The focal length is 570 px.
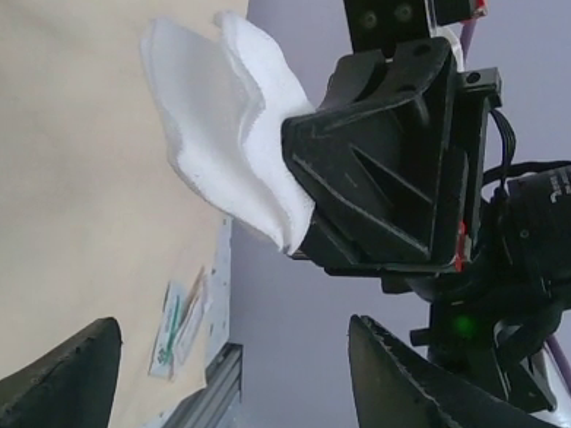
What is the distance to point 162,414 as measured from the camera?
23.18 inches

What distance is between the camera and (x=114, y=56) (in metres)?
0.419

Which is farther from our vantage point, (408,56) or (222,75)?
(408,56)

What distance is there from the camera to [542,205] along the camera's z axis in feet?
0.929

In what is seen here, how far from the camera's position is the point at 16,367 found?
344 mm

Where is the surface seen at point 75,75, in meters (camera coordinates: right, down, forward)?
(-0.140, -0.092, 0.374)

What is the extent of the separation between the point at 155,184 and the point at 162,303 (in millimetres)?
121

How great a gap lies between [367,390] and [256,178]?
2.40 inches

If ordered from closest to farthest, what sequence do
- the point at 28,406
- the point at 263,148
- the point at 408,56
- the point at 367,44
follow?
the point at 28,406
the point at 263,148
the point at 408,56
the point at 367,44

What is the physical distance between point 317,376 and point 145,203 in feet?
1.420

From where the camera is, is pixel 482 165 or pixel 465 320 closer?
pixel 482 165

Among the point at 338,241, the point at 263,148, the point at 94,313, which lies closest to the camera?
the point at 263,148

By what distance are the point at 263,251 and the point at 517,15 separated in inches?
16.66

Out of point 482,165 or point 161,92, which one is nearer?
point 161,92

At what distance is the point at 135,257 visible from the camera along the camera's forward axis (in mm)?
485

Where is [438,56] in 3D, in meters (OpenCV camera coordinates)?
(0.062, -0.064, 0.234)

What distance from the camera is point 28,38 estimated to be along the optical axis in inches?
12.81

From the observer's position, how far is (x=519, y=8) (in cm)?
64.9

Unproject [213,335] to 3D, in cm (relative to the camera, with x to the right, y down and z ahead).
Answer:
(-9.4, 15.8, 73.5)

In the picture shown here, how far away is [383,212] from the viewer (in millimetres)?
210

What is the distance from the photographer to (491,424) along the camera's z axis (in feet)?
0.261

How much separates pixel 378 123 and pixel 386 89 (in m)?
0.019

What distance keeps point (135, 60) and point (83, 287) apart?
0.181 metres
